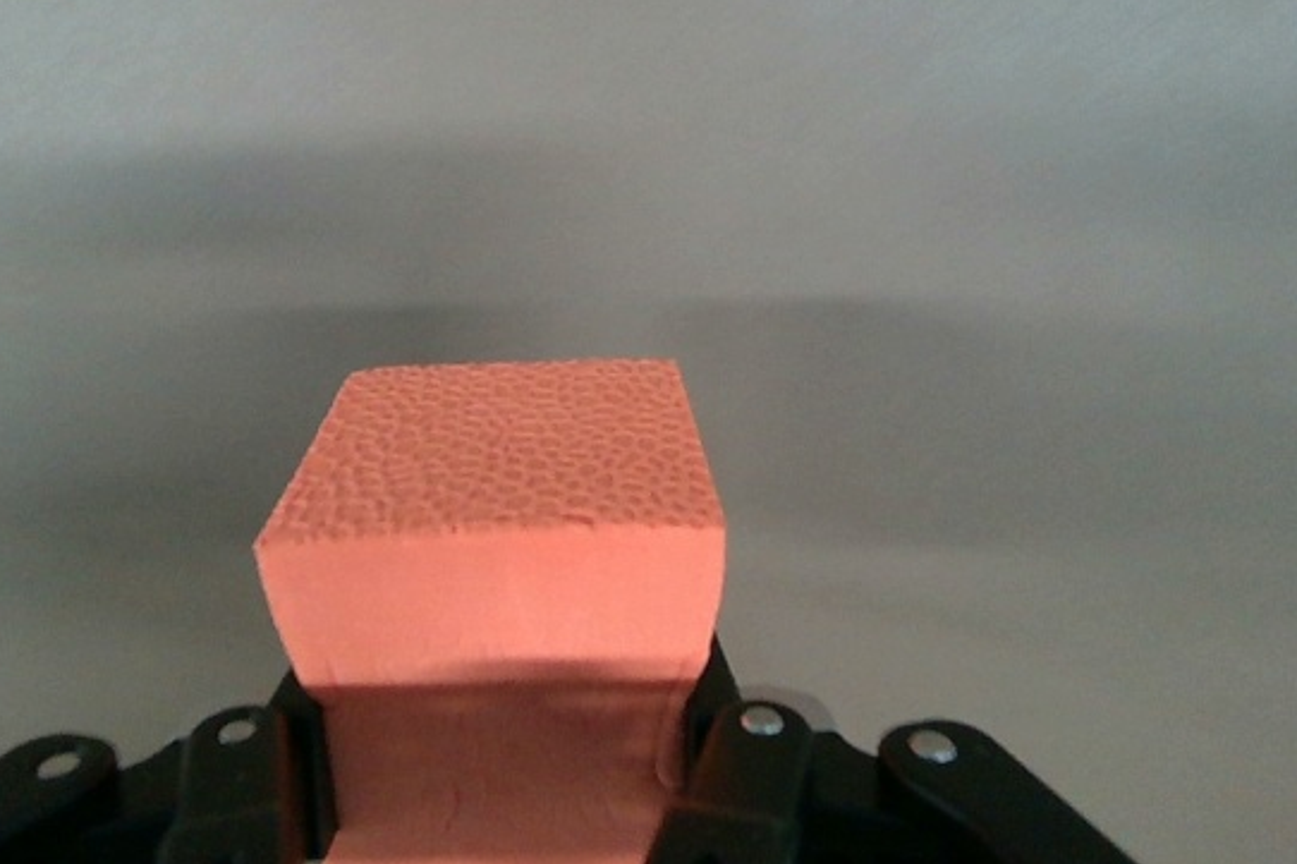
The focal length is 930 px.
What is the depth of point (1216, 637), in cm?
26.9
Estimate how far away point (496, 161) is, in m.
0.261
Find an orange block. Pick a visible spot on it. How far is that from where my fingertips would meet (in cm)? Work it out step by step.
Where the fingertips would meet: pixel (519, 635), depth ≈ 16.4 cm
Orange block: pixel (491, 544), depth ≈ 12.1 cm
Forward = object depth - fingertip depth = 12.1 - 16.4 = -4.3 cm
Right of the fingertips ≈ -0.1 cm
Down from the fingertips ≈ -2.8 cm
Total distance = √(forward² + right² + down²) = √((-4.3)² + (-0.1)² + (-2.8)²) = 5.1 cm
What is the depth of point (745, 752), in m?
0.108
